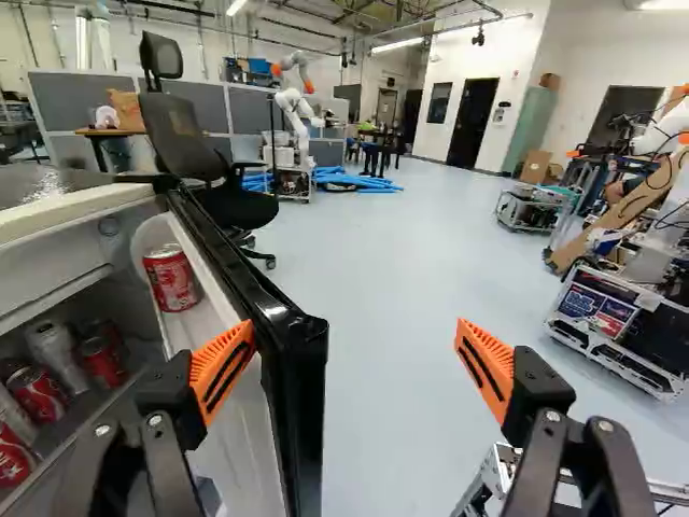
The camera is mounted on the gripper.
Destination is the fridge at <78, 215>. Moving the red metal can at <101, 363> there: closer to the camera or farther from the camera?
Closer

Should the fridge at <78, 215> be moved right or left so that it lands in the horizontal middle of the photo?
Right

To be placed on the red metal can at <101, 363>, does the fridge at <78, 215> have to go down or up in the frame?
Down

